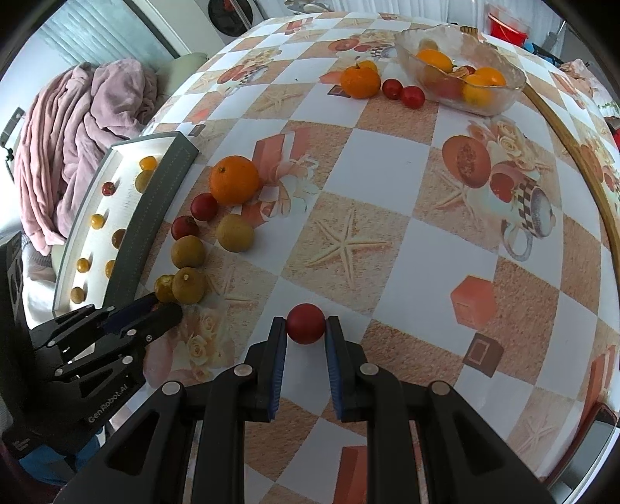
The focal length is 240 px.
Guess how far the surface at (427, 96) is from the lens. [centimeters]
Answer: 15.0 centimeters.
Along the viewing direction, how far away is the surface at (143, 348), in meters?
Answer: 0.118 meters.
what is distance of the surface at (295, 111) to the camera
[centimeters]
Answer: 19.4 centimeters.
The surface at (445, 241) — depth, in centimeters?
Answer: 12.6 centimeters.
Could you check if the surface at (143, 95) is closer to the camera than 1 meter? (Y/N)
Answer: Y.
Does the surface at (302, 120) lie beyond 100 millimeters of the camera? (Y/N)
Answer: Y.
